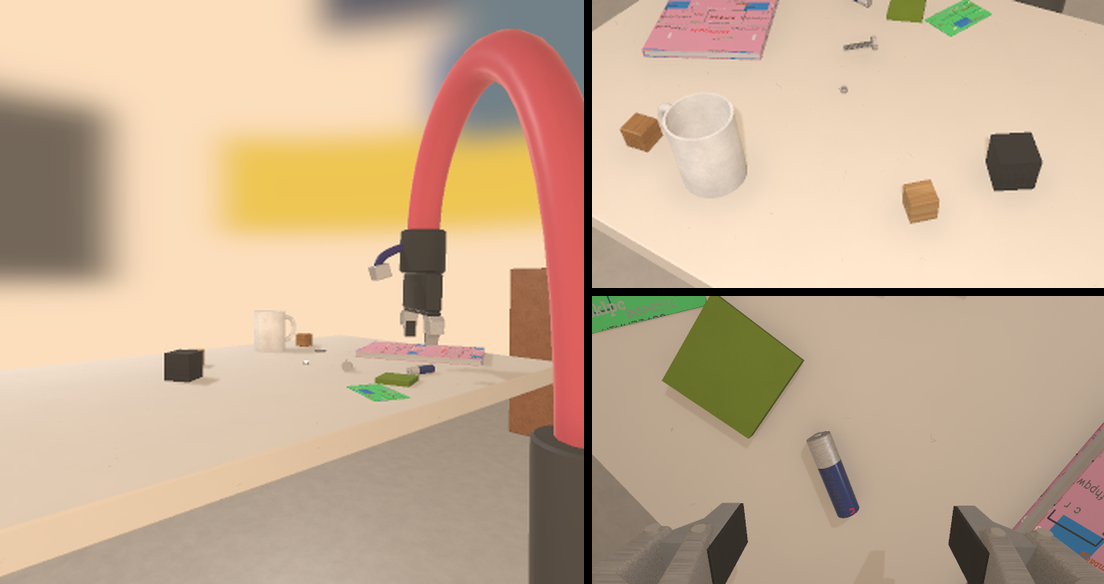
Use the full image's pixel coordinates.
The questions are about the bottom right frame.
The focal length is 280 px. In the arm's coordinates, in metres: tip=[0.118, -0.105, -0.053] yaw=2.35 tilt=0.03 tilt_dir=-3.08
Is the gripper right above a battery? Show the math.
Battery: at (833, 474)
Spot straight below the gripper: (847, 478)
Gap right in the image ≈ -0.008 m
Gap up in the image ≈ 0.005 m
Image right, in the arm's axes = (cos(yaw), sin(yaw)) = (cos(2.35), sin(2.35)) = (-0.703, 0.711)
Image up, in the arm's axes = (-sin(yaw), cos(yaw)) = (-0.711, -0.703)
Move = gap right × image right + gap up × image up = -0.008 × (-0.703, 0.711) + 0.005 × (-0.711, -0.703) = (0.002, -0.009) m
Target = tip + move = (0.118, -0.105) + (0.002, -0.009) = (0.120, -0.114) m
Distance to move = √(0.002² + (-0.009)²) = 0.009 m
Lined up (within 0.02 m)? 0.009 < 0.02, so yes
